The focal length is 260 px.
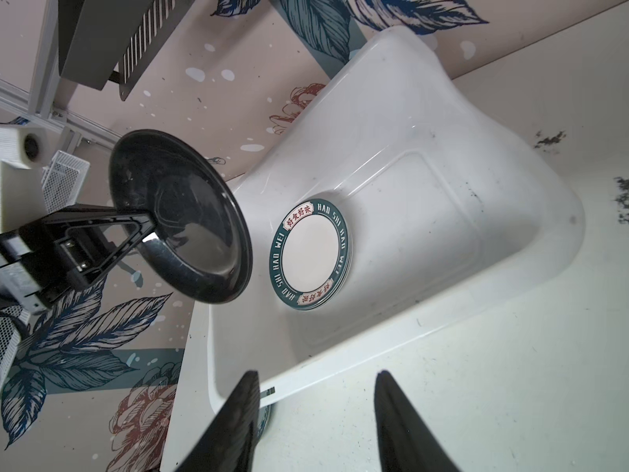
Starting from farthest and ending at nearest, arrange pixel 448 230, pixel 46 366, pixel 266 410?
pixel 46 366 > pixel 266 410 > pixel 448 230

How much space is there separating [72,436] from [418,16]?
982mm

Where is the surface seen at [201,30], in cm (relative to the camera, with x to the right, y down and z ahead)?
(-17.7, -30.0, 41.0)

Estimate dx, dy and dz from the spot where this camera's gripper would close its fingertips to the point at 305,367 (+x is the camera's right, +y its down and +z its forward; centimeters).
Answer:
(-0.9, 7.3, 17.0)

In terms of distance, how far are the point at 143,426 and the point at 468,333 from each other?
2.606 ft

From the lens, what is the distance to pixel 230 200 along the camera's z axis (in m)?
0.206

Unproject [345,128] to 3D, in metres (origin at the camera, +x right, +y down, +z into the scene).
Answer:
(0.049, -0.156, 0.410)

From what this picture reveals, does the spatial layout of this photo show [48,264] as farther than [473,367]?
No

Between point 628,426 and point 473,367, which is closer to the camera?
point 628,426

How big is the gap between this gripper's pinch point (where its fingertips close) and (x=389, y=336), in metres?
0.142

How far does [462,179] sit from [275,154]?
0.892ft

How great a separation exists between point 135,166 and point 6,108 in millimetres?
606

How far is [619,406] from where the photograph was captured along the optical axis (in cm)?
22.6

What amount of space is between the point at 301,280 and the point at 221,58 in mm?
383

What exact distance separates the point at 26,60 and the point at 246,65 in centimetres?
40.6

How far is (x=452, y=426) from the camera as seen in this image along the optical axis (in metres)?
0.297

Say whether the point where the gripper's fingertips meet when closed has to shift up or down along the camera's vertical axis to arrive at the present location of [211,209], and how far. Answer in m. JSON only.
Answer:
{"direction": "up", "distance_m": 0.071}

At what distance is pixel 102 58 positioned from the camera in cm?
26.4

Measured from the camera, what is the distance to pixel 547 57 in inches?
12.93

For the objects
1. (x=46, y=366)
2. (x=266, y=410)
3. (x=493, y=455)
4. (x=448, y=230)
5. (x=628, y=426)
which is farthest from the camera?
(x=46, y=366)

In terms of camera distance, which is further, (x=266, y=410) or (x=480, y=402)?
(x=266, y=410)

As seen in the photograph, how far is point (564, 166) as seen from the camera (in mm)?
290

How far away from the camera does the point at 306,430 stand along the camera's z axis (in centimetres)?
41.3

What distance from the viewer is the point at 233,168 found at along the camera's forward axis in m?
0.762

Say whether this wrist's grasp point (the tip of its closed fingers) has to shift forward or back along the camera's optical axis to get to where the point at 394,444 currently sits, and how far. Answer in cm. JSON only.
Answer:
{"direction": "back", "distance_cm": 2.4}

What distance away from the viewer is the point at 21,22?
0.419 metres

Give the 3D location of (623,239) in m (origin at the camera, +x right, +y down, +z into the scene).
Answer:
(0.293, 0.003, 0.249)
